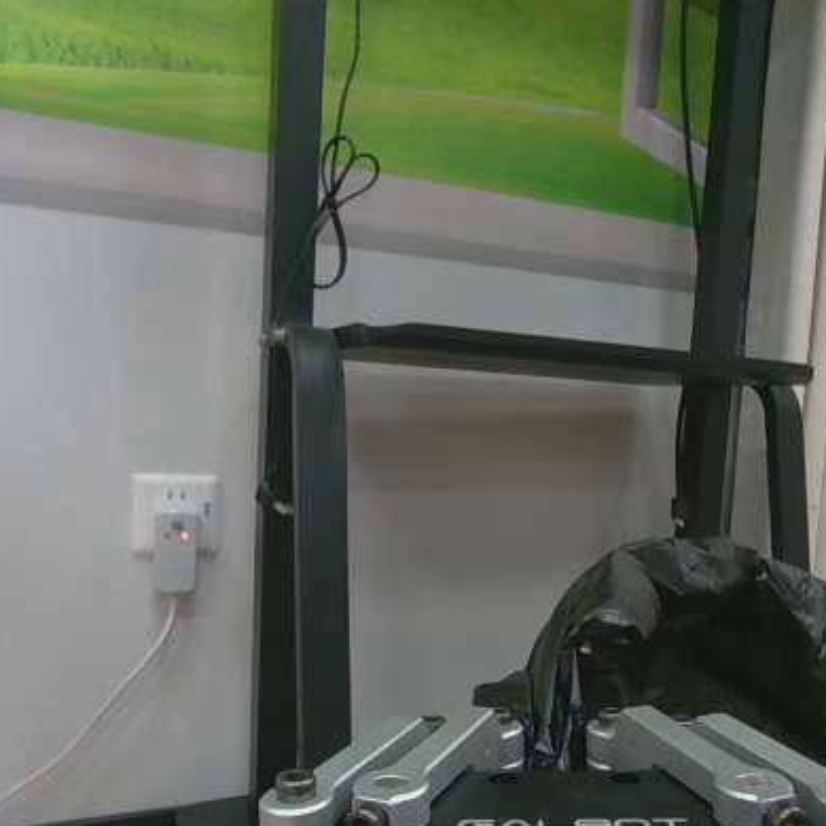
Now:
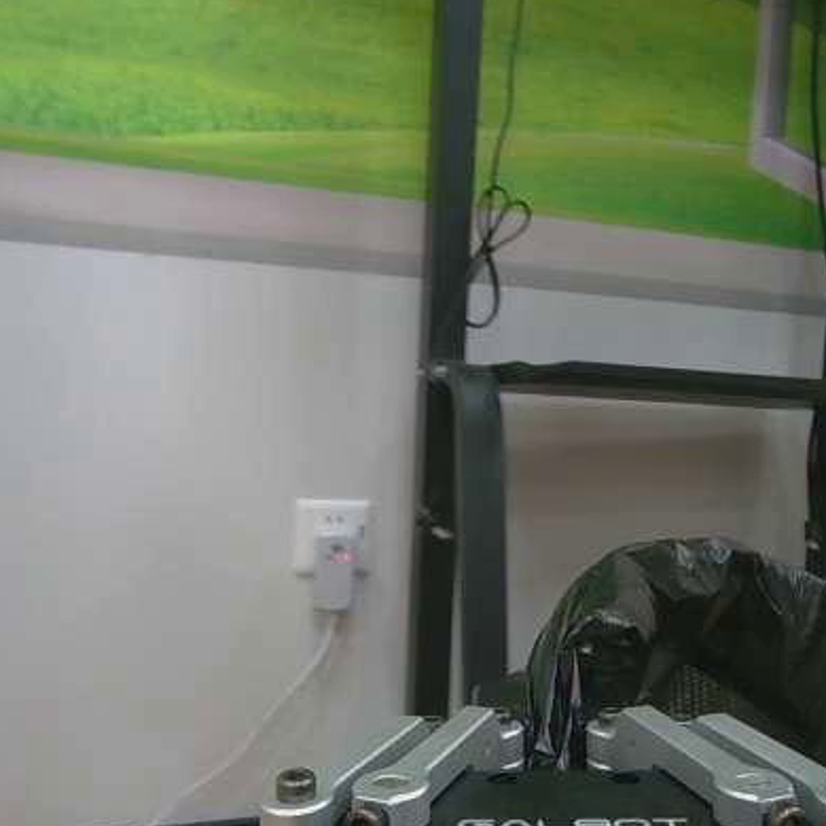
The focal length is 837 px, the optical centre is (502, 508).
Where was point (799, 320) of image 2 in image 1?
[667, 295]
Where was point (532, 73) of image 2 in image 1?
[391, 23]
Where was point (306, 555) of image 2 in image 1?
[144, 535]
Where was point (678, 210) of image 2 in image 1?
[547, 178]
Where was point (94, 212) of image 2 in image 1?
out of view
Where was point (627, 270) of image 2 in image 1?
[494, 237]
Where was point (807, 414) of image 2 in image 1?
[676, 390]
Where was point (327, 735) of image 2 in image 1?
[173, 724]
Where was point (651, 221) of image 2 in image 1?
[518, 188]
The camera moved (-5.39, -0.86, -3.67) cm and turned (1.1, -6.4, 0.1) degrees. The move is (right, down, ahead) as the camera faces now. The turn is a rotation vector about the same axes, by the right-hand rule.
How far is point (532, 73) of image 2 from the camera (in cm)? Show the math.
In image 1: (391, 23)
Lens distortion: small
Corrected for the turn = (391, 23) rotated by (-1.1, 6.4, -0.1) degrees = (485, 48)
Parallax in x = 485 - 532 = -47 px
Pixels from centre = 485 - 502 = -17 px
Depth = (focal length * move right - pixels from centre * move ahead) / parallax = (837 * (-5.39) - (-17) * (-3.67)) / (-47) = (-4511.43 - 62.39) / (-47) = -4573.82 / (-47) = 97.3 cm
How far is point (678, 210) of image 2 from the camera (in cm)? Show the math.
In image 1: (547, 178)
Lens distortion: small
Corrected for the turn = (547, 178) rotated by (-1.1, 6.4, -0.1) degrees = (640, 192)
Parallax in x = 640 - 678 = -38 px
Pixels from centre = 640 - 502 = 138 px
Depth = (focal length * move right - pixels from centre * move ahead) / parallax = (837 * (-5.39) - 138 * (-3.67)) / (-38) = (-4511.43 - (-506.46)) / (-38) = -4004.97 / (-38) = 105.4 cm
